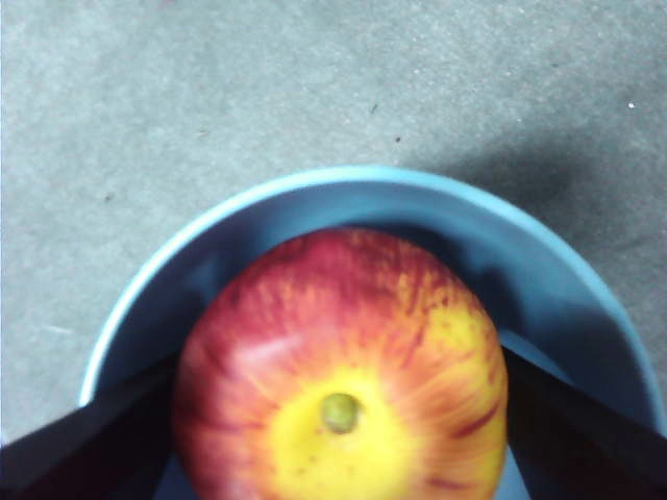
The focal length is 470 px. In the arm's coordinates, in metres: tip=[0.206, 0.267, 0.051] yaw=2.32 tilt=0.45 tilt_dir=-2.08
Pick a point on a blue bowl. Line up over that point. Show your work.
Blue bowl: at (314, 199)
Spot straight below the gripper: (345, 361)
Error right in the picture ~ -0.006 m
Error up in the picture ~ 0.039 m
Picture right, in the arm's axes = (cos(yaw), sin(yaw)) = (cos(2.32), sin(2.32)) = (-0.681, 0.732)
Picture up, in the arm's axes = (-sin(yaw), cos(yaw)) = (-0.732, -0.681)
Move = error right * picture right + error up * picture up = -0.006 * (-0.681, 0.732) + 0.039 * (-0.732, -0.681) = (-0.024, -0.031) m
New position = tip + move = (0.206, 0.267) + (-0.024, -0.031) = (0.182, 0.236) m
Length of the move = sqrt((-0.024)**2 + (-0.031)**2) = 0.039 m
Lined up to begin with (within 0.02 m)? 0.039 >= 0.02, so no
